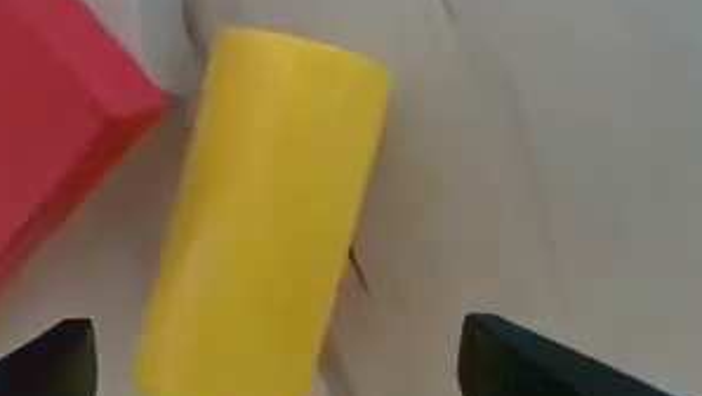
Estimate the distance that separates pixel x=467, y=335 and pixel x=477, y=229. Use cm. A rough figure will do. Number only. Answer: 3
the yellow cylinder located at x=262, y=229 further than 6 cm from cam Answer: yes
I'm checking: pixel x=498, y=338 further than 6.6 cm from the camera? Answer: yes
